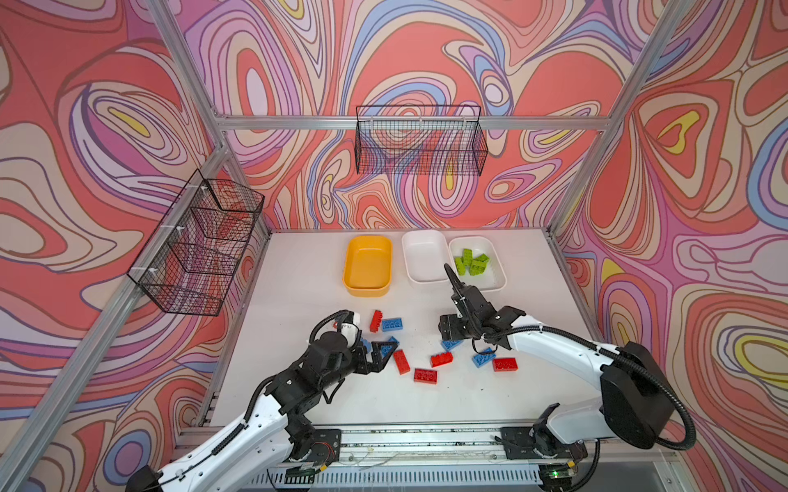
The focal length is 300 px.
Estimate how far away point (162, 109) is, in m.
0.73
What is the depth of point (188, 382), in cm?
80.9
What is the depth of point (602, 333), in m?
1.00
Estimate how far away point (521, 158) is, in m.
1.06
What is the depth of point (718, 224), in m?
0.63
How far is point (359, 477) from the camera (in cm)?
70.6
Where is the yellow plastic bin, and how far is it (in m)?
(368, 271), 1.095 m
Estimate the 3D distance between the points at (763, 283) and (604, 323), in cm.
46.1
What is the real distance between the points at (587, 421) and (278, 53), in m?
1.11
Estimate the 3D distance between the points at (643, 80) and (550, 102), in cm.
23.0
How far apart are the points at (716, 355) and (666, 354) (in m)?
0.12
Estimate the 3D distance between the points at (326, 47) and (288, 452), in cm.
98.8
